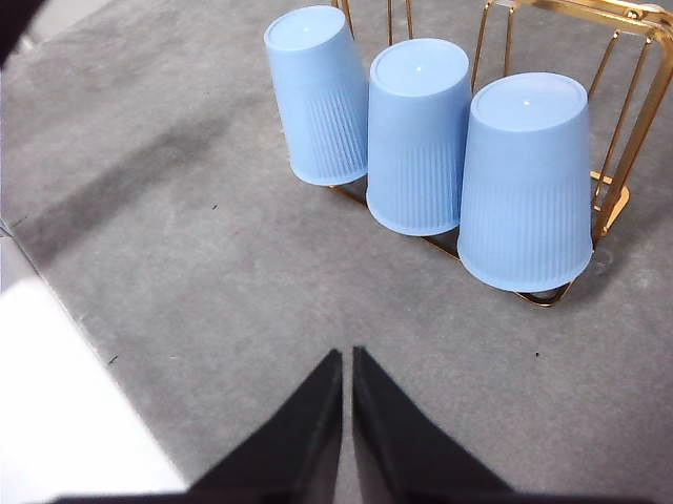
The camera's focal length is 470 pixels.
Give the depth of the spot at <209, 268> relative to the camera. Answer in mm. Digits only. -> 407
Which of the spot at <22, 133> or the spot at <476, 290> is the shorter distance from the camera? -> spot at <476, 290>
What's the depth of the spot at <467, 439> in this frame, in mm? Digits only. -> 294
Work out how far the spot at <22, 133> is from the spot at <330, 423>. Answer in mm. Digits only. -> 645
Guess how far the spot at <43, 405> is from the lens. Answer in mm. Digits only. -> 361
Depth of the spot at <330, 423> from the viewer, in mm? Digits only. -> 94
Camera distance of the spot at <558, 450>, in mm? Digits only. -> 281
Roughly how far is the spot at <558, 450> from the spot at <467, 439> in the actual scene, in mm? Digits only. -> 52
